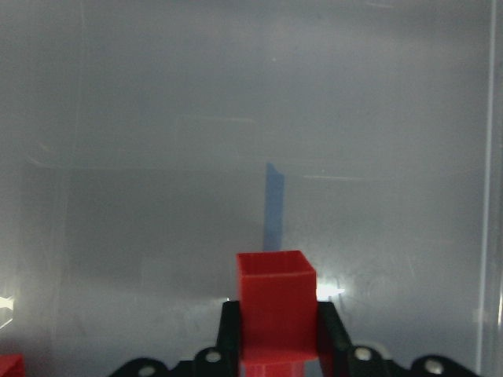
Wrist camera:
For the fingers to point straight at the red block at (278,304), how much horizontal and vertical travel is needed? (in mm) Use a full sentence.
Aligning the claw with the red block at (278,304) in the gripper's frame takes 2 millimeters to the left and 14 millimeters up.

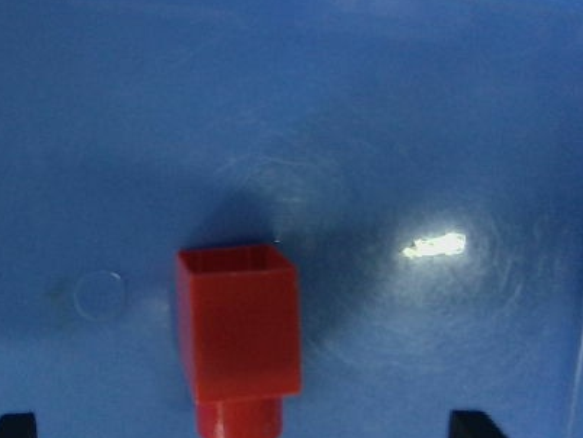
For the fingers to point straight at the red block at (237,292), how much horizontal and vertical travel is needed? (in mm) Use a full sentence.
Aligning the claw with the red block in the gripper's frame takes 0 millimeters to the left and 23 millimeters up.

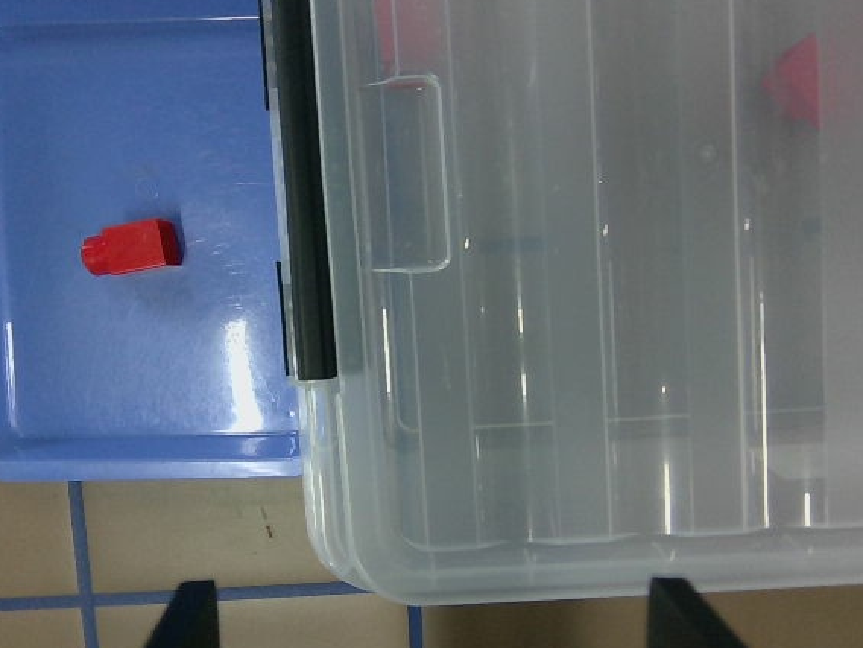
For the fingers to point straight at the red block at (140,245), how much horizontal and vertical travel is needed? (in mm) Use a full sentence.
Aligning the claw with the red block at (140,245) in the gripper's frame takes 170 millimeters to the left and 82 millimeters up.

